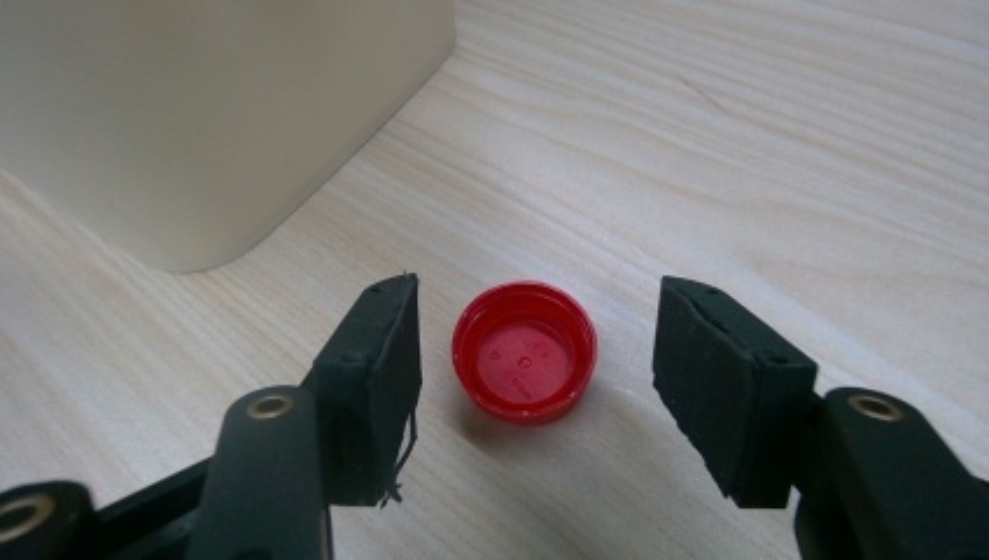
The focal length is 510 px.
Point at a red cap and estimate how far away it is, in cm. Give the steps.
Location: (523, 332)
Opposite edges: (453, 353), (595, 353)
Span in pixels = 595 - 453 = 142 px
Actual span ≈ 3.2 cm
Depth = focal length · actual span / span in pixels = 510 · 3.2 / 142 = 11.5 cm
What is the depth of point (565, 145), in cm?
16.1
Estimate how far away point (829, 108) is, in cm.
16.3
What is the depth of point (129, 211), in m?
0.123
